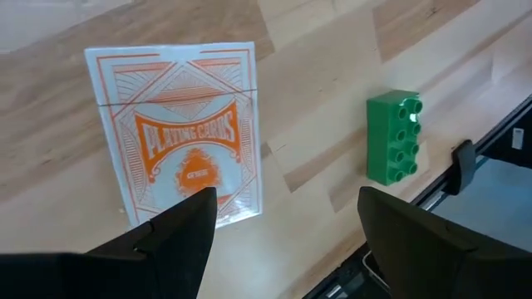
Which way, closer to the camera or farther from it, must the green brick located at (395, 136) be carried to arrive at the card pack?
closer
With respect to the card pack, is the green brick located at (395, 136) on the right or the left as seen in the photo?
right
